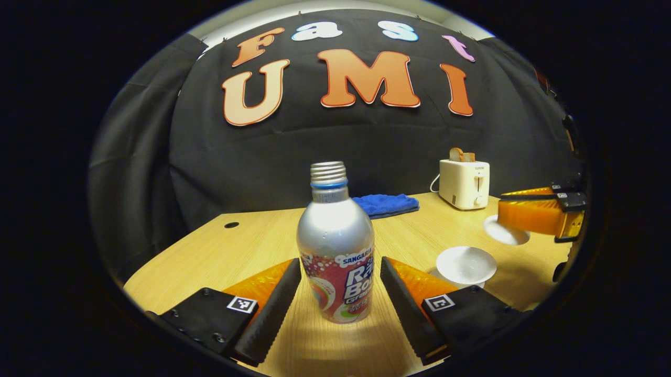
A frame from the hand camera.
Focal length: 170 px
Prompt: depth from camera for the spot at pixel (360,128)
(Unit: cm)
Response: 50.7cm

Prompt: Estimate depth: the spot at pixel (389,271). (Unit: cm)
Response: 11.8cm

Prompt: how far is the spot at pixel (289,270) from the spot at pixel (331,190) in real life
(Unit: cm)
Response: 8.3cm

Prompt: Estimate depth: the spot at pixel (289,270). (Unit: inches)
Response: 4.7in

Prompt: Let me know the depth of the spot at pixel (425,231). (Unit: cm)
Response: 31.9cm

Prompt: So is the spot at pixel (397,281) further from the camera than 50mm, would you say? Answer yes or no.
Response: yes

